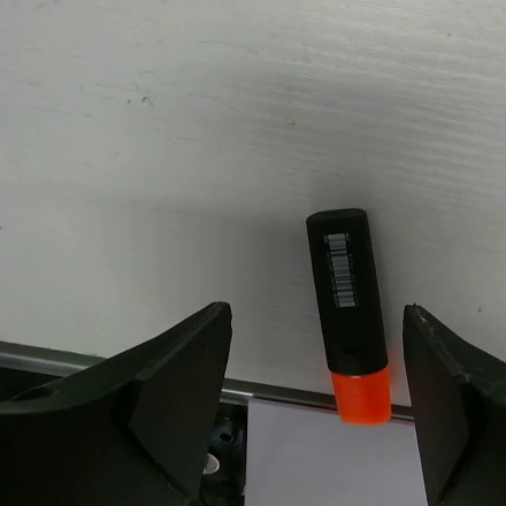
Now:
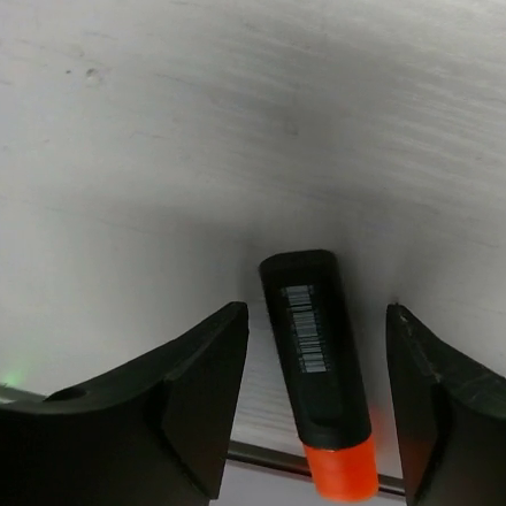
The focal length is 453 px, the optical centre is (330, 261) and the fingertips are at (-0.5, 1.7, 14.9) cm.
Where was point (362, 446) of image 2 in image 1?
[380, 374]
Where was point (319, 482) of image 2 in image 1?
[341, 406]
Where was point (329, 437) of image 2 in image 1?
[353, 364]
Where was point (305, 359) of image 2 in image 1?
[339, 295]
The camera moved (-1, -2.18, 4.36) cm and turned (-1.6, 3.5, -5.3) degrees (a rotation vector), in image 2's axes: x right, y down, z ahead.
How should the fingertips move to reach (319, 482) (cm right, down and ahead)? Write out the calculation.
In image 1: (341, 406)
Lens distortion: small
With the camera's turn undone = (341, 406) rotated by (1.6, -3.5, 5.3) degrees = (301, 391)
Disparity in y = 391 − 482 = -91 px
Pixels from centre = 391 − 261 = 130 px
Depth = (focal length × move down − pixels from centre × move ahead) / disparity = (453 × (-2.18) − 130 × 4.36) / (-91) = (-987.54 − 566.8) / (-91) = -1554.34 / (-91) = 17.1 cm
Right of the camera = (x − centre x) × depth / focal length = (319 − 330) × 17.1 / 453 = -0.4 cm
Down from the camera = (y − centre y) × depth / focal length = (482 − 261) × 17.1 / 453 = 8.3 cm
Offset = (right, down, depth) − fingertips = (-0.4, 8.3, 17.1) − (-0.5, 1.7, 14.9) = (0.1, 6.6, 2.2) cm
Between the fingers? no
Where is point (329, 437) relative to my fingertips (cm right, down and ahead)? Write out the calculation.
In image 1: (353, 364)
Lens distortion: small
With the camera's turn undone = (353, 364) rotated by (1.6, -3.5, 5.3) degrees = (316, 351)
Disparity in y = 351 − 437 = -86 px
Pixels from centre = 351 − 261 = 90 px
Depth = (focal length × move down − pixels from centre × move ahead) / disparity = (453 × (-2.18) − 90 × 4.36) / (-86) = (-987.54 − 392.4) / (-86) = -1379.94 / (-86) = 16.0 cm
Right of the camera = (x − centre x) × depth / focal length = (329 − 330) × 16.0 / 453 = 0.0 cm
Down from the camera = (y − centre y) × depth / focal length = (437 − 261) × 16.0 / 453 = 6.2 cm
Offset = (right, down, depth) − fingertips = (0.0, 6.2, 16.0) − (-0.5, 1.7, 14.9) = (0.5, 4.5, 1.1) cm
Between the fingers? no
